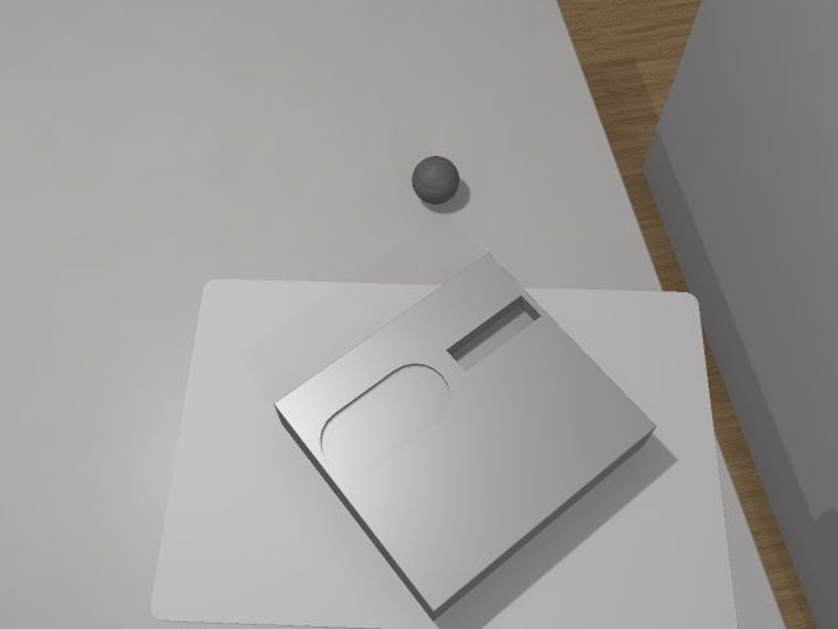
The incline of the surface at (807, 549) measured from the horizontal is 90 deg.
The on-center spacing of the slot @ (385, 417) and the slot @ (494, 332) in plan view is 11.0 centimeters.
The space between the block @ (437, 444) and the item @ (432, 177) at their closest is 7.8 centimeters.
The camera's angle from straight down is 27 deg.
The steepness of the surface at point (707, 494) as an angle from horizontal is 0 deg.
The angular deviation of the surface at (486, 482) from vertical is 90 deg.
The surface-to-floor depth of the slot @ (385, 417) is 0.3 centimeters.
